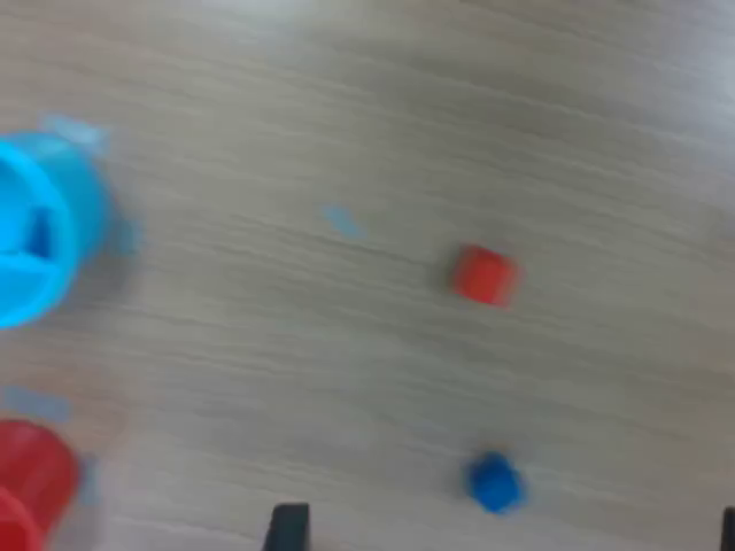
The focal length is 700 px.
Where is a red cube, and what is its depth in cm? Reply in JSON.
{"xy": [486, 274], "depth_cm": 39.5}
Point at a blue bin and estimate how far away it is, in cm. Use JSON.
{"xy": [54, 201], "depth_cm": 33.5}
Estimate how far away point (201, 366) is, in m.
0.45
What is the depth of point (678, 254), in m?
0.42
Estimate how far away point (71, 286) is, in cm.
42.8
